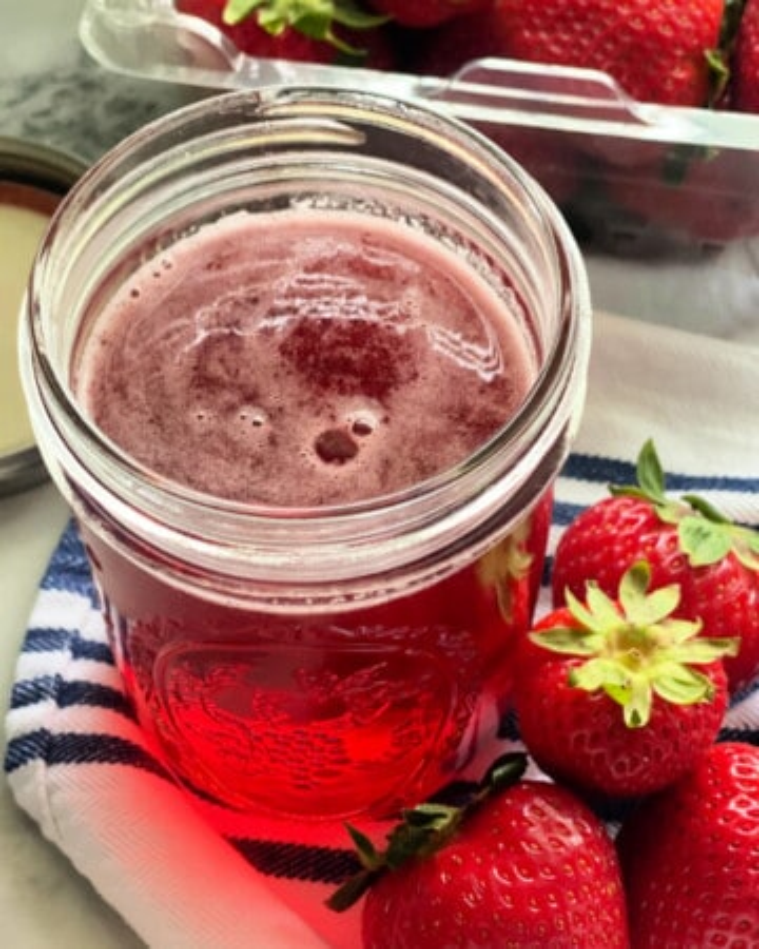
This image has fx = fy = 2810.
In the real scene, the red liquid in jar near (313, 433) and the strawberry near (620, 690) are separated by 64 millimeters, point to point.
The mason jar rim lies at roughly 415 millimeters from the camera.
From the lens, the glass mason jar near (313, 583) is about 428 millimeters away.
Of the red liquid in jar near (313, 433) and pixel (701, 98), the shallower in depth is the red liquid in jar near (313, 433).
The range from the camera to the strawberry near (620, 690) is 441 millimeters.
